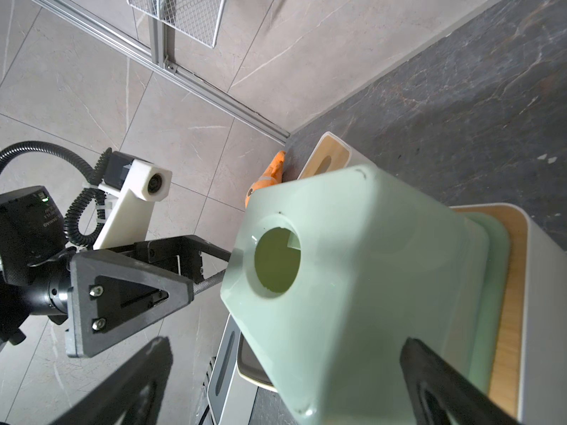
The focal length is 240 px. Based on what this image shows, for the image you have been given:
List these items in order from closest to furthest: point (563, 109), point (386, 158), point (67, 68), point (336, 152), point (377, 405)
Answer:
point (377, 405)
point (563, 109)
point (386, 158)
point (336, 152)
point (67, 68)

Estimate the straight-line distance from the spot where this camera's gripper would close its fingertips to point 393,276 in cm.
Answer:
5.1

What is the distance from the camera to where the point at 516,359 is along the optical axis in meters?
0.113

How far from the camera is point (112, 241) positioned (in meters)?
0.208

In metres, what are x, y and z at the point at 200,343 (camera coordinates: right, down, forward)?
(-0.254, 0.374, 0.737)

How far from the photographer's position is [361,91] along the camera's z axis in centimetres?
49.1

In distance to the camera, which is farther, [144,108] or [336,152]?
[144,108]

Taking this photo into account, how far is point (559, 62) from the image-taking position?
21.2cm

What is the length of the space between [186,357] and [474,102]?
0.860 meters

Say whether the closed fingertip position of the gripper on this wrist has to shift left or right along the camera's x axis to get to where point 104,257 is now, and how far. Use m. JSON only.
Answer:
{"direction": "left", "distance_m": 0.128}

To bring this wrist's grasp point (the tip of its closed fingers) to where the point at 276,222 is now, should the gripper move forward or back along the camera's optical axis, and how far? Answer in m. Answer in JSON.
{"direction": "forward", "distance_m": 0.067}

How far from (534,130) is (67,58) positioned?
0.914 metres

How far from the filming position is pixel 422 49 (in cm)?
37.6

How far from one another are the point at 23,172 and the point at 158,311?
68.0 cm

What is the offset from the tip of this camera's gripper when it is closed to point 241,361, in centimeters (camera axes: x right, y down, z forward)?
(-7.6, 19.2, 32.5)

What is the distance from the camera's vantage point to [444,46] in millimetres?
336

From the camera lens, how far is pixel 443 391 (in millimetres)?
72

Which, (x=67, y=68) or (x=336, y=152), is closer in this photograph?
(x=336, y=152)

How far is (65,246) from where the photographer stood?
0.237 metres

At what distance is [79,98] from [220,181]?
39.4 cm

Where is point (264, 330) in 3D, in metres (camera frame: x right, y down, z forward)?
(-0.010, 0.060, 0.130)

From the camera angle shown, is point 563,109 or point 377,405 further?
point 563,109

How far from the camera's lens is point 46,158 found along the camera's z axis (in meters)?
0.595

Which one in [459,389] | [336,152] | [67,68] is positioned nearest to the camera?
[459,389]

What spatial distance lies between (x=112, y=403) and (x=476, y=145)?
0.338m

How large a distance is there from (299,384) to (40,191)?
0.281 metres

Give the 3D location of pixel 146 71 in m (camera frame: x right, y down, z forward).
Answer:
(-0.388, -0.375, 0.687)
